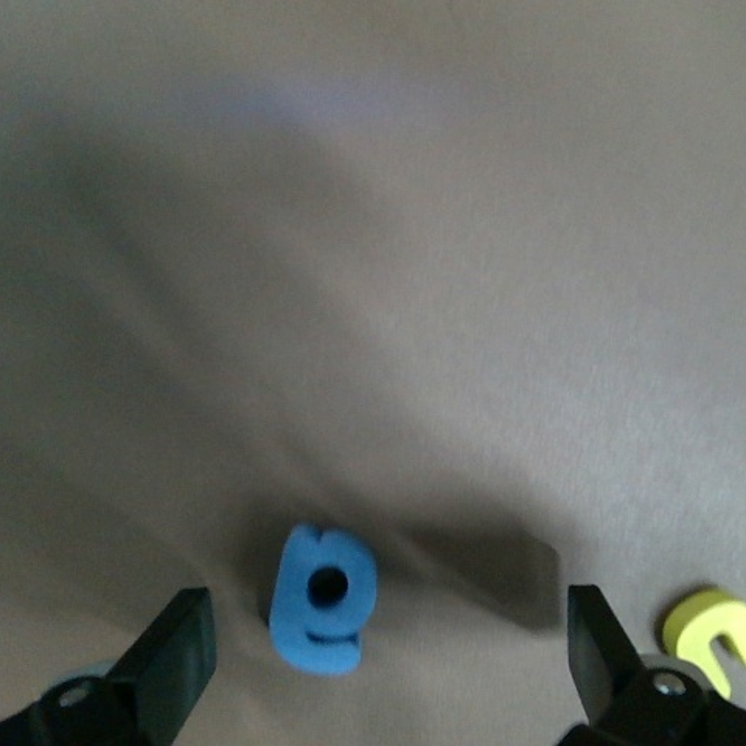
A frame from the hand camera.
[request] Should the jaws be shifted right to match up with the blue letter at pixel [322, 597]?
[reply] no
